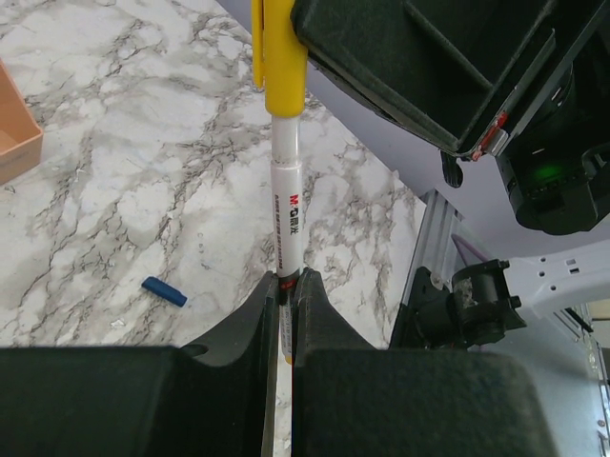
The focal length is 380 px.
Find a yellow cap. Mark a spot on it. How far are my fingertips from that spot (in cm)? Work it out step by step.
Where the fingertips would meet: at (290, 280), depth ~ 14.9 cm
Yellow cap: at (278, 54), depth ~ 9.2 cm
Ahead = object depth - fingertip depth = 9.2 - 14.9 = -5.7 cm
Right of the fingertips ~ 0.0 cm
Down from the fingertips ~ -6.3 cm
Straight-line distance = sqrt(ahead**2 + right**2 + down**2) = sqrt((-5.7)**2 + 0.0**2 + (-6.3)**2) = 8.5 cm
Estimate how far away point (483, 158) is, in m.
0.66
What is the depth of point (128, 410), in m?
0.03
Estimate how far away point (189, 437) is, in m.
0.03
